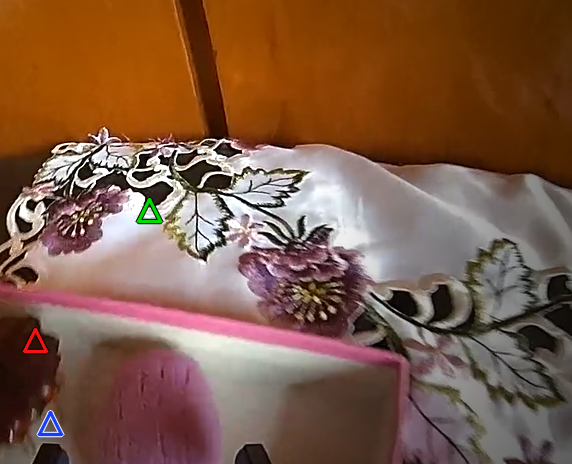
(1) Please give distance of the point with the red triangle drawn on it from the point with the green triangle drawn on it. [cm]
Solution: 11.5
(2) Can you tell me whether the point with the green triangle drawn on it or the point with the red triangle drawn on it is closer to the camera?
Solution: point with the red triangle drawn on it
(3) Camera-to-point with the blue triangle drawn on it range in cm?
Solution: 15.3
